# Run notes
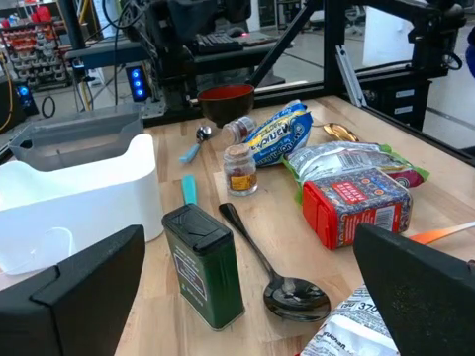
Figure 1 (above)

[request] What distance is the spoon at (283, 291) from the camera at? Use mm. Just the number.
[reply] 261
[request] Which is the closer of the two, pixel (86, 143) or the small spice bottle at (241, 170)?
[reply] small spice bottle at (241, 170)
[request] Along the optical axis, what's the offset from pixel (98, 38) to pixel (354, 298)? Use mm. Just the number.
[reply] -1069
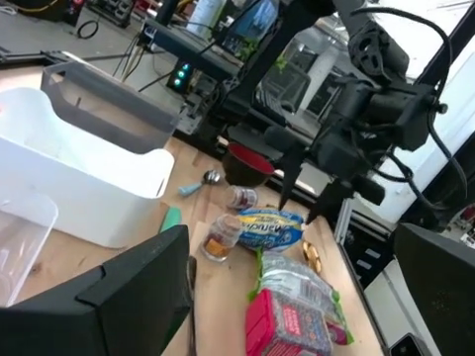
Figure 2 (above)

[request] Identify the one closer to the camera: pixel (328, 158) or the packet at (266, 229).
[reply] pixel (328, 158)
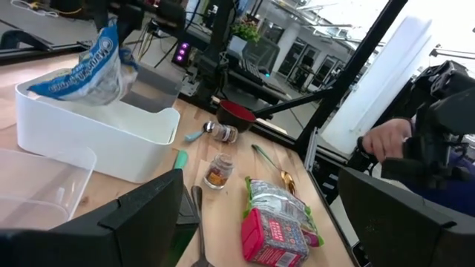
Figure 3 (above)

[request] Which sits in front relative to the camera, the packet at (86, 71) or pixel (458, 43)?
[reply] packet at (86, 71)
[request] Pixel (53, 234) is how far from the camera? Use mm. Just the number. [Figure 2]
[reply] 347
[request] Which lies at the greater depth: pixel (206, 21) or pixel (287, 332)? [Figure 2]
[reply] pixel (206, 21)
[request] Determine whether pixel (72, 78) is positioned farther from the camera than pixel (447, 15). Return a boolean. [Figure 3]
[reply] false
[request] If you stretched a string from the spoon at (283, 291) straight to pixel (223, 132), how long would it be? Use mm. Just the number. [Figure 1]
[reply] 359
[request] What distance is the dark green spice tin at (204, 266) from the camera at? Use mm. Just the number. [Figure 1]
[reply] 218
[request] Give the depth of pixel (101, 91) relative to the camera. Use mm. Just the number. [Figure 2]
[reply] 664
